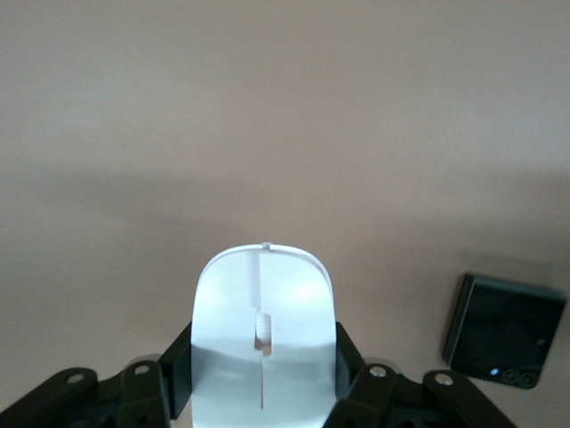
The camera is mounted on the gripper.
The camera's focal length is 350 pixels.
How far from the camera would you say the white mouse located at (265, 338) is in meters? Reply in plain English.
The camera is 0.131 metres from the white mouse located at (265, 338).
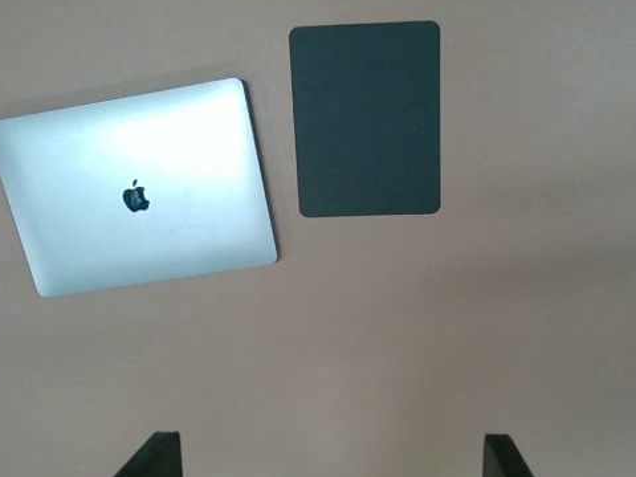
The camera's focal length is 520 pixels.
How far from the camera would you say the laptop located at (135, 188) is in meters? Reply in plain English.
The camera is 0.620 metres from the laptop located at (135, 188).
